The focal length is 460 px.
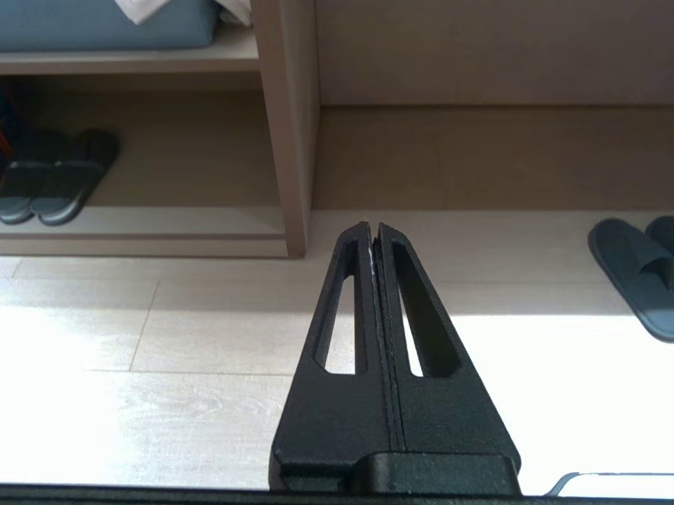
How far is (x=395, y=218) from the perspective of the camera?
3.199 feet

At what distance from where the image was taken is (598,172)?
1.069 metres

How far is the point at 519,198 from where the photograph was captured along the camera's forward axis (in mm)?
1025

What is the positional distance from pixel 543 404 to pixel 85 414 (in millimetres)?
753

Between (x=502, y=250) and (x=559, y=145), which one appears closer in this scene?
(x=502, y=250)

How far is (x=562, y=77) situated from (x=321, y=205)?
0.713m

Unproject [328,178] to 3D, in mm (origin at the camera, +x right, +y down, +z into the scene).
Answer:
(-20, -176, 1081)

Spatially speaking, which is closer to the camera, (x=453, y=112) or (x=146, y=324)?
(x=146, y=324)

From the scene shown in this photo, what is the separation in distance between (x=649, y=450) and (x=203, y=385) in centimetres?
71.2

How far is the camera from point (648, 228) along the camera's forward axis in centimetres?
94.8

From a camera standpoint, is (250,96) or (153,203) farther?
(250,96)

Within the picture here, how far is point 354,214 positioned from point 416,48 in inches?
18.46

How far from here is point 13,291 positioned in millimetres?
899

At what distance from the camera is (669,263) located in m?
0.843

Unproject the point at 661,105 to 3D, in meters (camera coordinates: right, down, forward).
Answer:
(0.864, -0.392, 1.216)

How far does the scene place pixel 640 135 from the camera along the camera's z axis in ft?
3.761

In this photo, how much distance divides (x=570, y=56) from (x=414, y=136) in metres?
0.422

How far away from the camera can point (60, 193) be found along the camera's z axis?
919 millimetres

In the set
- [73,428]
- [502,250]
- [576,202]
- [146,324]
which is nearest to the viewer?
[73,428]

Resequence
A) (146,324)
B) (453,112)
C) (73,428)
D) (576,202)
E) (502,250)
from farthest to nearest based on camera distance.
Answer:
1. (453,112)
2. (576,202)
3. (502,250)
4. (146,324)
5. (73,428)

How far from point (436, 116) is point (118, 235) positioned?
0.834m

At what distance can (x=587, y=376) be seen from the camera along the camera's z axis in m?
0.768

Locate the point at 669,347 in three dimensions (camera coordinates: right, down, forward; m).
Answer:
(0.582, 0.167, 0.797)
